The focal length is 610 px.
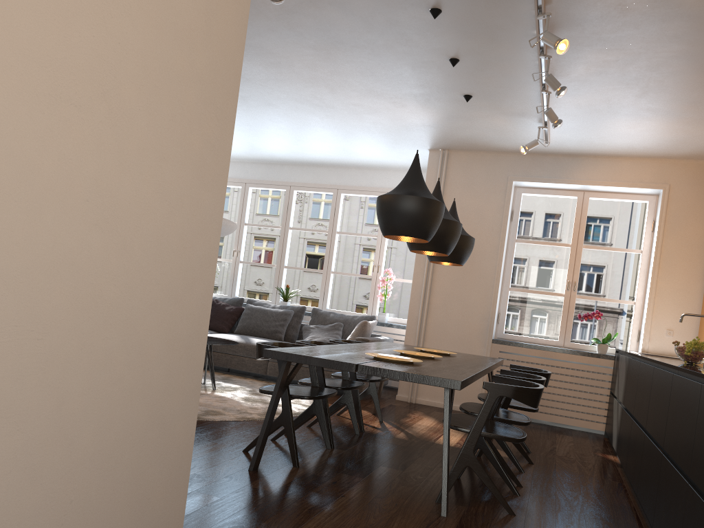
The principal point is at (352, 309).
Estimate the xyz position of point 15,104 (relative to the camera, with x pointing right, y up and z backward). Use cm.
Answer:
(-57, 35, -104)

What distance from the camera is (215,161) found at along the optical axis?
163cm

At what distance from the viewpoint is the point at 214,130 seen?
1.61 metres

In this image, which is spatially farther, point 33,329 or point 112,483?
point 112,483

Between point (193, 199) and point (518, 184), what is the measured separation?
5.53 m

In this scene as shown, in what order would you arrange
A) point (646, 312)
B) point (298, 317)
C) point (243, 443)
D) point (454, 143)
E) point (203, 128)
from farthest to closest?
1. point (298, 317)
2. point (454, 143)
3. point (646, 312)
4. point (243, 443)
5. point (203, 128)

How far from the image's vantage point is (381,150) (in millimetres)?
7001

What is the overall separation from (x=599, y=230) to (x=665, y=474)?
181 ft

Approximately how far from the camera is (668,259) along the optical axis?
19.4 ft

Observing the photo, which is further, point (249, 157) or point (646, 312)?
point (249, 157)

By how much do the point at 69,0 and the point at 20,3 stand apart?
0.12 metres

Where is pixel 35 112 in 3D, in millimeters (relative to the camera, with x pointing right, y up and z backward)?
(-561, 350, -1078)

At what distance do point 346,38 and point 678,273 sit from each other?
3.93 meters

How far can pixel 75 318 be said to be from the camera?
123cm

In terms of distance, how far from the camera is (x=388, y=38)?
4088 mm

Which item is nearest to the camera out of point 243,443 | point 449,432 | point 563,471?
point 449,432

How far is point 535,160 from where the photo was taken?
634 centimetres

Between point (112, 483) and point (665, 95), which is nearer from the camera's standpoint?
point (112, 483)

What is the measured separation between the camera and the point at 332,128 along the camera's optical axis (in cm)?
637

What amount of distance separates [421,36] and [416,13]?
310 mm

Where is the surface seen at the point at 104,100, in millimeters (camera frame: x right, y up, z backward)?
(-501, 424, -1228)

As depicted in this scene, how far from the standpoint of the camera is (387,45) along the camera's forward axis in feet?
13.8

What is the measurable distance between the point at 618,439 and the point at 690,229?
7.73ft
